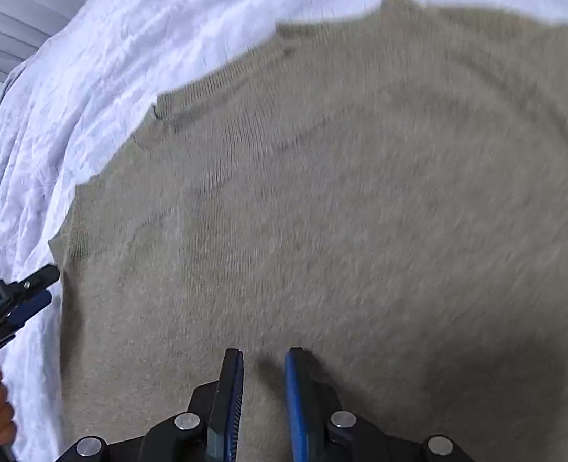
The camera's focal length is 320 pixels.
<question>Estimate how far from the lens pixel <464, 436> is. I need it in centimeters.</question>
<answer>9</answer>
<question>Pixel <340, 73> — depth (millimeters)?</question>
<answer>168</answer>
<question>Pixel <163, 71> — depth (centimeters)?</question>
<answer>31</answer>
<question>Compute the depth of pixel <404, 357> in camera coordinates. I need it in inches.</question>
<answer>4</answer>
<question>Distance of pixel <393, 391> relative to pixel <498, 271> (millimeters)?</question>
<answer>62</answer>
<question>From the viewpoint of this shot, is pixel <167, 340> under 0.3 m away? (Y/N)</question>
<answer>Y</answer>
